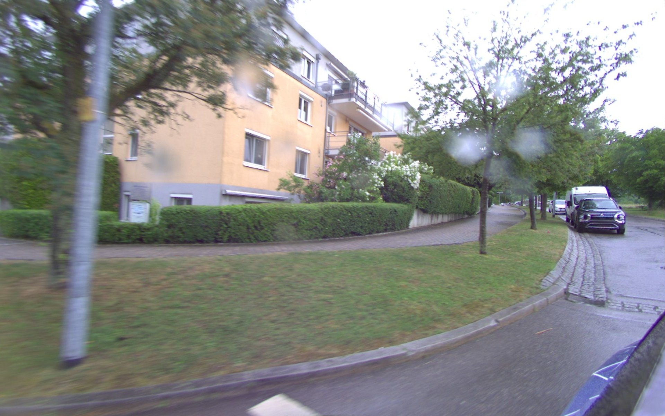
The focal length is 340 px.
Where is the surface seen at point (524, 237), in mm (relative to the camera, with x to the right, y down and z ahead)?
(6239, 1020, 10896)

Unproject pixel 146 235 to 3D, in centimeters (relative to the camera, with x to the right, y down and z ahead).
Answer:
(-522, 86, 987)

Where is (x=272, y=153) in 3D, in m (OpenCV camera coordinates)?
(-2.53, -2.21, 15.50)

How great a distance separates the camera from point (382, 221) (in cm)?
1264

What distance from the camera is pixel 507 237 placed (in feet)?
35.7

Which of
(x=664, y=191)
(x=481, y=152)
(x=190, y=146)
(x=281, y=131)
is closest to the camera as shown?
(x=481, y=152)

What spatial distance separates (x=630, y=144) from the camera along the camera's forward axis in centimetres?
3223

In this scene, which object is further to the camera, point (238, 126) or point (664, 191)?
point (664, 191)

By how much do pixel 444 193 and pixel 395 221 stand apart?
4.72 metres

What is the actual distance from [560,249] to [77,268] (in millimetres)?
10362

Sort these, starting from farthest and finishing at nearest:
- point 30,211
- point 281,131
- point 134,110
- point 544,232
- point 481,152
point 281,131
point 544,232
point 30,211
point 481,152
point 134,110

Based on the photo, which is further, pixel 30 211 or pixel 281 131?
pixel 281 131

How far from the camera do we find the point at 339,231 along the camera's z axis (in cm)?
1154

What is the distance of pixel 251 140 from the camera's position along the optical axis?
14.8 meters

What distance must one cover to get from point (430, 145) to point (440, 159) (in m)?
0.45

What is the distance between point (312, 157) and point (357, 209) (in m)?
7.53

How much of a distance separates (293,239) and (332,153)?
968 cm

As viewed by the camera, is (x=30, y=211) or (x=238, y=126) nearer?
(x=30, y=211)

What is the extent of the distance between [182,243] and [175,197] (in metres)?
5.56

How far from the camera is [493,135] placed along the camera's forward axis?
21.7ft

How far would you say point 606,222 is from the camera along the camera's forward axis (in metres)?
16.0

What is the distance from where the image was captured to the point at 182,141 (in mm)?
14135

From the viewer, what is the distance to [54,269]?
4.57 m
